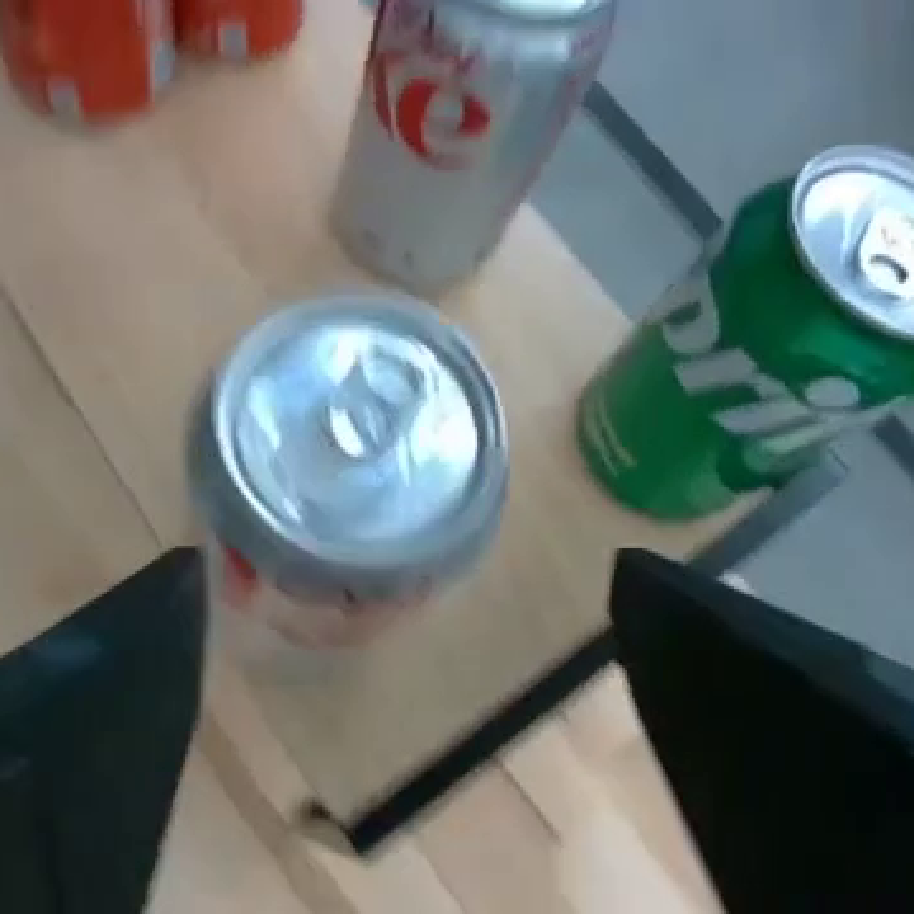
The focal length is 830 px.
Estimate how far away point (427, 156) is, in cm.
24.7
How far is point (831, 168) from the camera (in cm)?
19.8
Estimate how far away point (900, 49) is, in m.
1.985
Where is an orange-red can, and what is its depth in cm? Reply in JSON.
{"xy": [85, 49], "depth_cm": 28.2}
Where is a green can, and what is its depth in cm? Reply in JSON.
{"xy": [828, 313], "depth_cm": 18.6}
